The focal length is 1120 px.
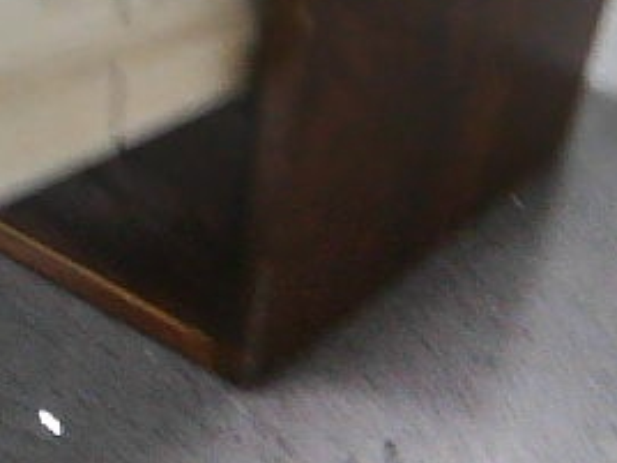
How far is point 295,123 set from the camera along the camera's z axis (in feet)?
1.110

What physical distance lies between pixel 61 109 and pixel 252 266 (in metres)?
0.108

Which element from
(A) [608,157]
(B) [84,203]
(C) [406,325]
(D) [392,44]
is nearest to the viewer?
(D) [392,44]

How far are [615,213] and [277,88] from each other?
0.258 metres

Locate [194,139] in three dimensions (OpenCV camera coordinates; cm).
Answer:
(-3.6, -2.9, 36.1)

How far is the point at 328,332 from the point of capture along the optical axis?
0.428 meters

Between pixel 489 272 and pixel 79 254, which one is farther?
pixel 489 272

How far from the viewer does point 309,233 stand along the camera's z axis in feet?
1.239

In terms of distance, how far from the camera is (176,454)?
0.369 meters

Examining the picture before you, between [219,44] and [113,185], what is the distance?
93 mm

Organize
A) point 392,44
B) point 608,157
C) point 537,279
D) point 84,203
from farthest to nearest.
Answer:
point 608,157
point 537,279
point 84,203
point 392,44

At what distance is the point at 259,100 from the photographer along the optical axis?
1.116 feet

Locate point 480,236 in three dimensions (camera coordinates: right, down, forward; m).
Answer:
(0.077, 0.002, 0.504)

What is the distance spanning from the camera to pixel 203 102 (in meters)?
0.322

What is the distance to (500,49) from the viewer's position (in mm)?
442

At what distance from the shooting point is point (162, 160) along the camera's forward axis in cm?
37.4

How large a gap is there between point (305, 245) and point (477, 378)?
0.091 metres

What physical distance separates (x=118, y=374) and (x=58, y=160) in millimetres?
131

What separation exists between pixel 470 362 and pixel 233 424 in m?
0.099

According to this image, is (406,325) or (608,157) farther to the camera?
(608,157)

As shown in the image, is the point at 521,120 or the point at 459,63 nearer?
the point at 459,63

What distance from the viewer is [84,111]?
0.285m

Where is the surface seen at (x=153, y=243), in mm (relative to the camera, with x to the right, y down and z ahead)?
(-54, 4, 393)
